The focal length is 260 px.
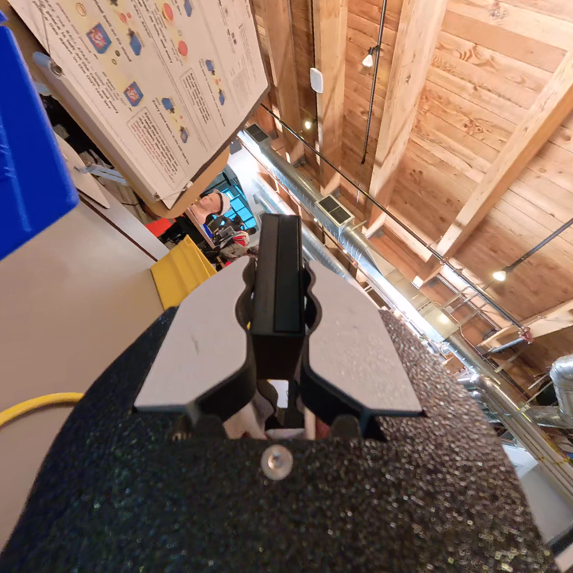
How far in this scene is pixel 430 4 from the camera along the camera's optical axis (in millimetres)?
2061

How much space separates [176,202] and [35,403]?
43.0cm

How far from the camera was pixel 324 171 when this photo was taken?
4.710 meters

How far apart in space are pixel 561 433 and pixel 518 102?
3.708 m

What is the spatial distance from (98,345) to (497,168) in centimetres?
291.0

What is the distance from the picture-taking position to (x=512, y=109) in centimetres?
220.4

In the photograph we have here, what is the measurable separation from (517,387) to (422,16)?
13.807 ft

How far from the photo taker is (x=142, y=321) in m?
0.363

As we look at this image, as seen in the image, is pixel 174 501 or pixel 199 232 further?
pixel 199 232

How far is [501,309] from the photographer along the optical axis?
2861 millimetres

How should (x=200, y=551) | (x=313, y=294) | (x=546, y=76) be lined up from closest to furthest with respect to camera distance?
(x=200, y=551)
(x=313, y=294)
(x=546, y=76)

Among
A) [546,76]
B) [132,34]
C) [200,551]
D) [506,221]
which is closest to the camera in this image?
[200,551]

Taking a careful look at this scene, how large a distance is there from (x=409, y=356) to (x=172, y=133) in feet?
1.731

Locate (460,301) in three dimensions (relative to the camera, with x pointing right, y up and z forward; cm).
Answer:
(263.5, -22.7, 406.9)

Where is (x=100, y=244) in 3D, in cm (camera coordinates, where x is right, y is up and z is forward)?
(-28.4, 6.4, 38.6)

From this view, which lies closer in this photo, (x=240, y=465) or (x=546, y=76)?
(x=240, y=465)

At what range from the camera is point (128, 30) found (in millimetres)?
346

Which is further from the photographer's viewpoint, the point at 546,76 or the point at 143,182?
the point at 546,76

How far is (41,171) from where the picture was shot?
0.140 metres

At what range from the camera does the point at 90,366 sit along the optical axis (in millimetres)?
222

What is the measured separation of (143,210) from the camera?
434.4 cm

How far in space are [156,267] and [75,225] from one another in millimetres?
181

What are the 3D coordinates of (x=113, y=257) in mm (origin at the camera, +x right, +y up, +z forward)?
(-274, 47, 402)
